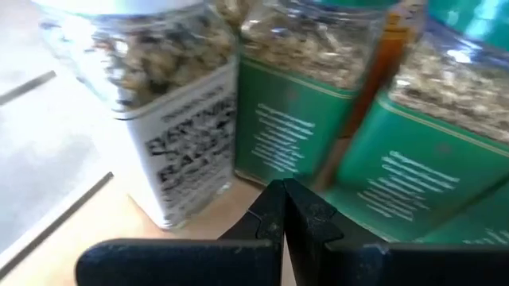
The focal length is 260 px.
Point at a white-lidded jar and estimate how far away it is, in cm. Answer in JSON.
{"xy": [147, 50], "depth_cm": 5.6}
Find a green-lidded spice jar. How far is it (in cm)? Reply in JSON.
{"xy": [426, 158], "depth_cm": 7.9}
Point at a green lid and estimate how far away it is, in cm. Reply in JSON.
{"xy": [475, 17], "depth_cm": 5.6}
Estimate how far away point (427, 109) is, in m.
0.070
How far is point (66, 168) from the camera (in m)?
1.088
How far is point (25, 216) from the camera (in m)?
0.941
